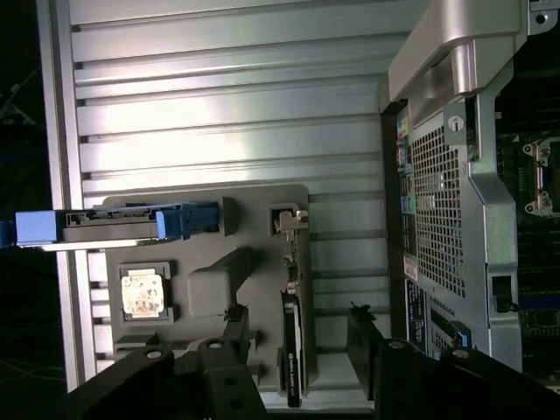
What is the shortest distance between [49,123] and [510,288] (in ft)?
1.455

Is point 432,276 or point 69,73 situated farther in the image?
point 69,73

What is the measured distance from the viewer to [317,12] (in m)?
0.347

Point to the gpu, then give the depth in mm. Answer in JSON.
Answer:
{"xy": [294, 359], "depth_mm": 281}

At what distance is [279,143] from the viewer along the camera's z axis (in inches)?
14.03

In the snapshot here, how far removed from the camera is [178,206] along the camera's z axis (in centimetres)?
23.3

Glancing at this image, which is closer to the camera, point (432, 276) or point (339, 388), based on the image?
point (432, 276)

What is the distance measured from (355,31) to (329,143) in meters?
0.115

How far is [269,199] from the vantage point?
1.160ft

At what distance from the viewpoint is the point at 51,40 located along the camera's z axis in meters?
0.372

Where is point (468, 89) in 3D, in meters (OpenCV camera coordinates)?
(0.105, -0.069, 0.189)

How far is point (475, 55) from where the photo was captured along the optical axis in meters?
0.183

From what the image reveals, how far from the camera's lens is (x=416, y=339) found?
13.25 inches

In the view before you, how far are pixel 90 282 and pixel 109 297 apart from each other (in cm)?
3.2

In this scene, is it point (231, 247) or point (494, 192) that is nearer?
point (494, 192)

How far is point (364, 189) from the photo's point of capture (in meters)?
0.352

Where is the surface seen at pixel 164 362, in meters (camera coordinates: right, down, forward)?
(-0.033, 0.042, 0.097)

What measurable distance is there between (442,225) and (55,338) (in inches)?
57.29
